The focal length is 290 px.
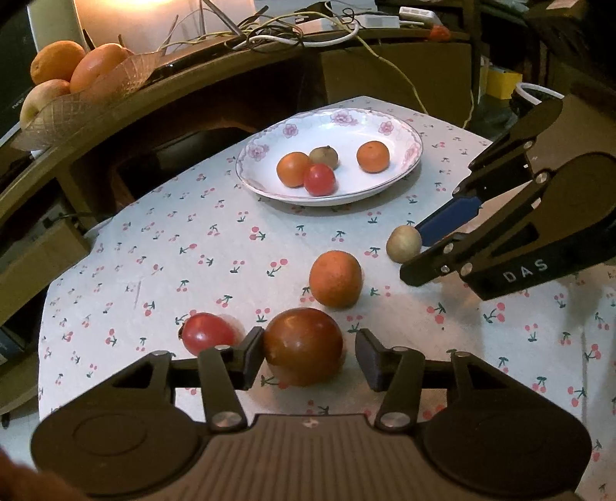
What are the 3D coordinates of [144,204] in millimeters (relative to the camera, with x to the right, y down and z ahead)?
(-211, -81, 319)

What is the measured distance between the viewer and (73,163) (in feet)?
0.847

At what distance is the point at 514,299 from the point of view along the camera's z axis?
15.7 centimetres

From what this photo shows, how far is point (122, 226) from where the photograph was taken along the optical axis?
296 millimetres

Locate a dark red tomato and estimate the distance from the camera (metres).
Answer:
(302, 345), 0.127 metres

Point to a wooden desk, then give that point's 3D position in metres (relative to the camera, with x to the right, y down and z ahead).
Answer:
(230, 73), at (-0.103, -0.252, 0.302)

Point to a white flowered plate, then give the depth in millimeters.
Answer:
[400,127], 267 millimeters

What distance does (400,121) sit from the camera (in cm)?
26.7

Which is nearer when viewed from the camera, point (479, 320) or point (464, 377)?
point (464, 377)

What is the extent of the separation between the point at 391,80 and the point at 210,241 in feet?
1.411

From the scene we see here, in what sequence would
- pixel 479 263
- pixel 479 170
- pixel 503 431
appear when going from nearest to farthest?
pixel 503 431 → pixel 479 263 → pixel 479 170

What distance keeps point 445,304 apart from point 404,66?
477 mm

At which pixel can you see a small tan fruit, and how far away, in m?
(404, 242), 0.181 m

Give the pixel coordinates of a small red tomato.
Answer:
(205, 333)

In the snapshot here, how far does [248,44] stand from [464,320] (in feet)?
1.500

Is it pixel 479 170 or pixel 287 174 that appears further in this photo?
pixel 287 174

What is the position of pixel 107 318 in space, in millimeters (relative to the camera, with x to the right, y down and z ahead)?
(-179, 46, 206)

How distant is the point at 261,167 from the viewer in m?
0.282

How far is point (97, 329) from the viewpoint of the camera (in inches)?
7.88

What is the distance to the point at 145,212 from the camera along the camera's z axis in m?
0.306

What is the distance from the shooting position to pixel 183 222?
273 millimetres

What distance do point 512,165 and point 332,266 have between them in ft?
0.407
